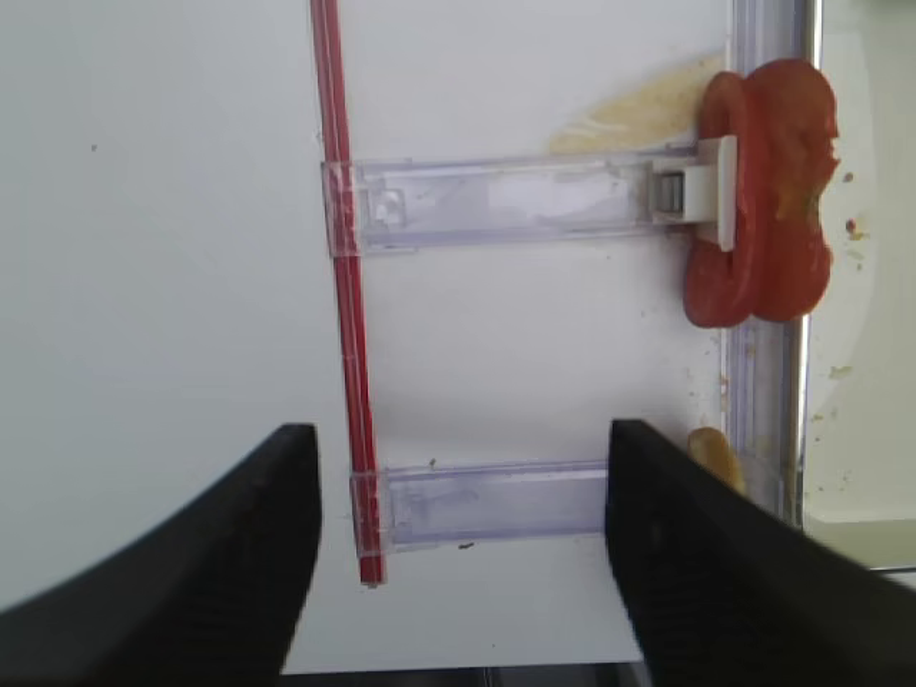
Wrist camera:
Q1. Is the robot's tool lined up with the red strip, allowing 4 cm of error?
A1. No.

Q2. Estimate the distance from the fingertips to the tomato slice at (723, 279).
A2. 17.2 cm.

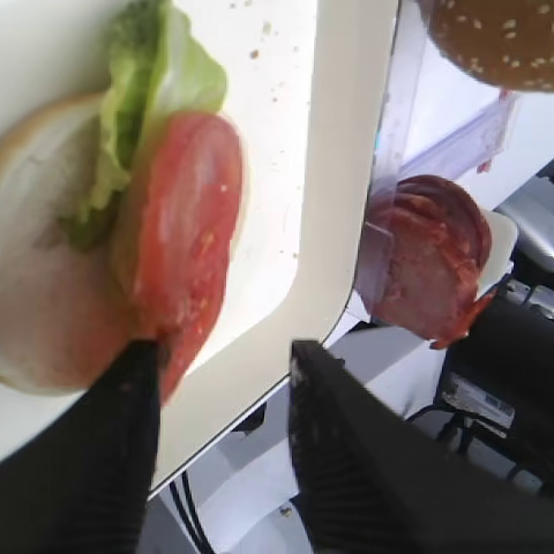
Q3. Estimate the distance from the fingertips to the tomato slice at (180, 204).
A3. 3.9 cm.

